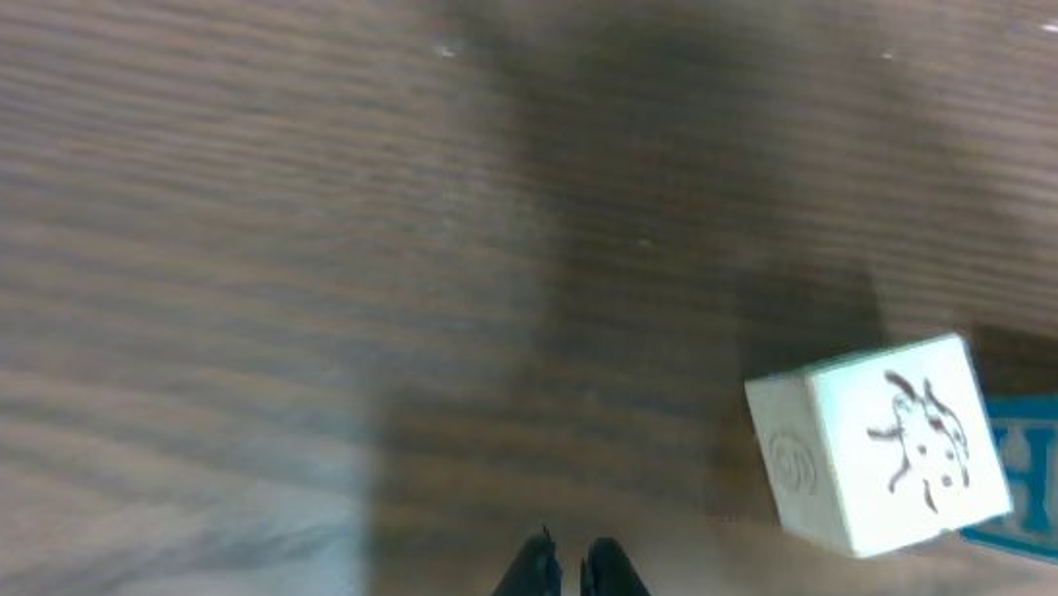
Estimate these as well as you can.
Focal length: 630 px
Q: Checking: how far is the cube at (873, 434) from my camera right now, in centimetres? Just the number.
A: 10.2
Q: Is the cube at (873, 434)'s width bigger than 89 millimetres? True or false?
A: False
